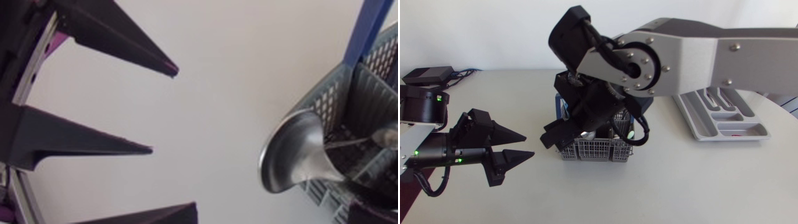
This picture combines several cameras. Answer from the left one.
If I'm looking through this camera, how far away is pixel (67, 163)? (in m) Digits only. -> 0.389
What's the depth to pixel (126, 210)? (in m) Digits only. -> 0.334
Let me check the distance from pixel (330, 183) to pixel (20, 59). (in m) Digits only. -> 0.190
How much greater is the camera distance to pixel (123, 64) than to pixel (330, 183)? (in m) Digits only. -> 0.260
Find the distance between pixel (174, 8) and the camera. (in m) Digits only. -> 0.452
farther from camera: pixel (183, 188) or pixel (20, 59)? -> pixel (183, 188)
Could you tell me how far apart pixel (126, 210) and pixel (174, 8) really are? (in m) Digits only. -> 0.286
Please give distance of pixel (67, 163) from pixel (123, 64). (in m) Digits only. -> 0.152
